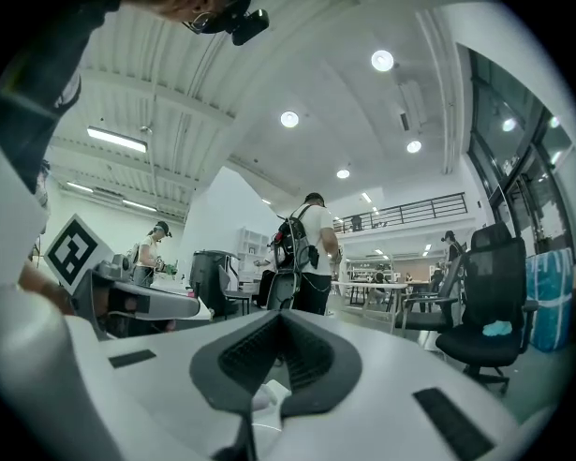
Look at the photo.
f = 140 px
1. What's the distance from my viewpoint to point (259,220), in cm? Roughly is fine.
It's roughly 408 cm from the lens.
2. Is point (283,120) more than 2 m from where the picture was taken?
Yes
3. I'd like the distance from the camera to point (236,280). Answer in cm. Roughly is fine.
That's 234 cm.
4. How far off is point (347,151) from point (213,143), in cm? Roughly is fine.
Roughly 490 cm.
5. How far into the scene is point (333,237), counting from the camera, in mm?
It's 1057 mm away.
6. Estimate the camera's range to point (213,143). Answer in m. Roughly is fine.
Its depth is about 1.79 m.
